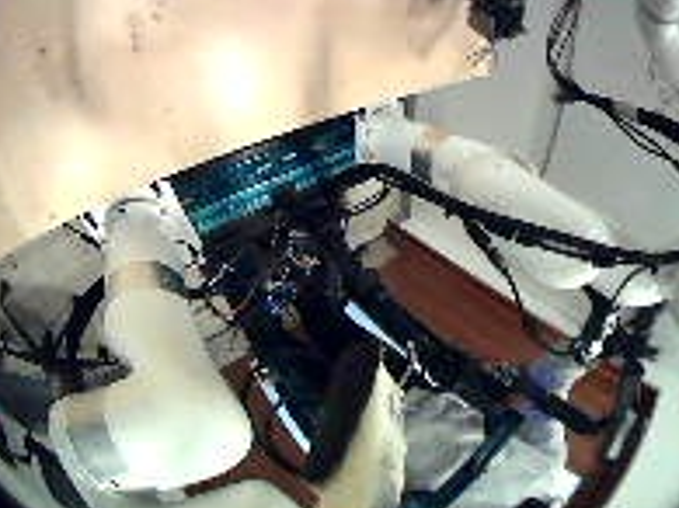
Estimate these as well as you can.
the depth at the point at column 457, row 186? The camera is 31.4 centimeters from the point at column 457, row 186.
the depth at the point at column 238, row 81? The camera is 25.2 centimeters from the point at column 238, row 81.
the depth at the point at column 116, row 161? The camera is 22.9 centimeters from the point at column 116, row 161.
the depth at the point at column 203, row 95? The camera is 24.1 centimeters from the point at column 203, row 95.
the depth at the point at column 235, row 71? The camera is 24.1 centimeters from the point at column 235, row 71.
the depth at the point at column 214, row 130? The camera is 27.4 centimeters from the point at column 214, row 130.
